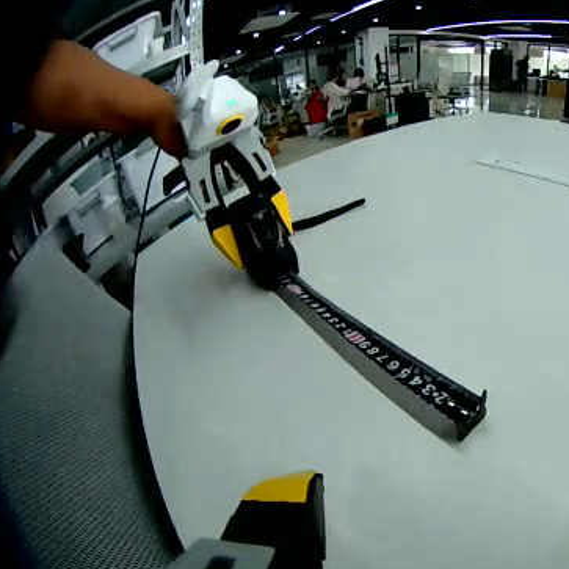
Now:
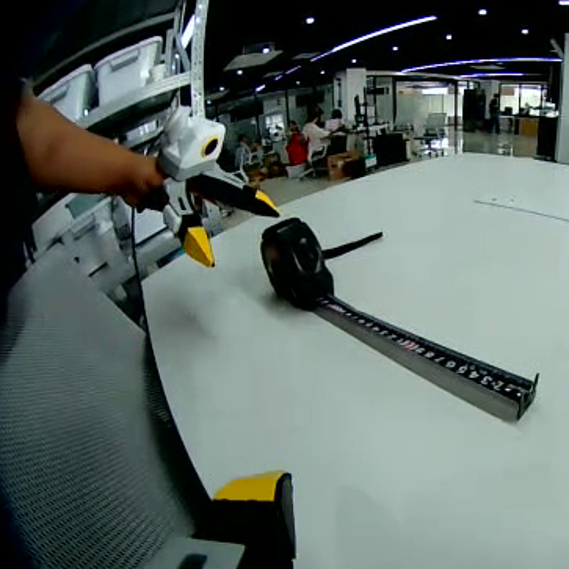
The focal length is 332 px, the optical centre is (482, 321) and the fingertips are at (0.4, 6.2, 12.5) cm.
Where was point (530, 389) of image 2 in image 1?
[478, 406]
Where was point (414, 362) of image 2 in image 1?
[358, 359]
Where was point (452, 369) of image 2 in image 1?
[393, 371]
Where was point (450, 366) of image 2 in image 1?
[392, 367]
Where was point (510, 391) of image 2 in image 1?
[454, 407]
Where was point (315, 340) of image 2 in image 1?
[273, 326]
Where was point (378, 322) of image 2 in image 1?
[331, 306]
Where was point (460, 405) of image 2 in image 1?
[400, 415]
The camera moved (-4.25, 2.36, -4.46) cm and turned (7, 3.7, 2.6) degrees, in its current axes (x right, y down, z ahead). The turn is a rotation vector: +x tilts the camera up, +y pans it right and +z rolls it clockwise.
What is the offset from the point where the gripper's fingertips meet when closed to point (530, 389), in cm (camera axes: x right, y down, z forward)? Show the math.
In image 1: (478, 406)
Lens distortion: small
With the camera's turn undone = (478, 406) rotated by (-7, -3.7, -2.6) degrees = (461, 452)
Disparity in x = 461 - 530 = -69 px
Pixels from centre = 461 - 482 = -21 px
Depth = (focal length * move right - pixels from centre * move ahead) / disparity = (332 * (-4.25) - (-21) * (-4.46)) / (-69) = (-1411 - 93.66) / (-69) = -1504.66 / (-69) = 21.8 cm
Right of the camera = (x - centre x) * depth / focal length = (530 - 482) * 21.8 / 332 = 3.2 cm
Down from the camera = (y - centre y) * depth / focal length = (389 - 321) * 21.8 / 332 = 4.5 cm
Offset = (right, down, depth) - fingertips = (3.2, 4.5, 21.8) - (0.4, 6.2, 12.5) = (2.8, -1.7, 9.3) cm
If I closed now, would that point be between the fingertips? no
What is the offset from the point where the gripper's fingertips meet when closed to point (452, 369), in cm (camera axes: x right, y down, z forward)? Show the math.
In image 1: (393, 371)
Lens distortion: small
With the camera's turn undone = (393, 371) rotated by (-7, -3.7, -2.6) degrees = (370, 420)
Disparity in x = 370 - 452 = -82 px
Pixels from centre = 370 - 482 = -112 px
Depth = (focal length * move right - pixels from centre * move ahead) / disparity = (332 * (-4.25) - (-112) * (-4.46)) / (-82) = (-1411 - 499.52) / (-82) = -1910.52 / (-82) = 23.3 cm
Right of the camera = (x - centre x) * depth / focal length = (452 - 482) * 23.3 / 332 = -2.1 cm
Down from the camera = (y - centre y) * depth / focal length = (369 - 321) * 23.3 / 332 = 3.4 cm
Offset = (right, down, depth) - fingertips = (-2.1, 3.4, 23.3) - (0.4, 6.2, 12.5) = (-2.5, -2.8, 10.8) cm
If I closed now, would that point be between the fingertips? no
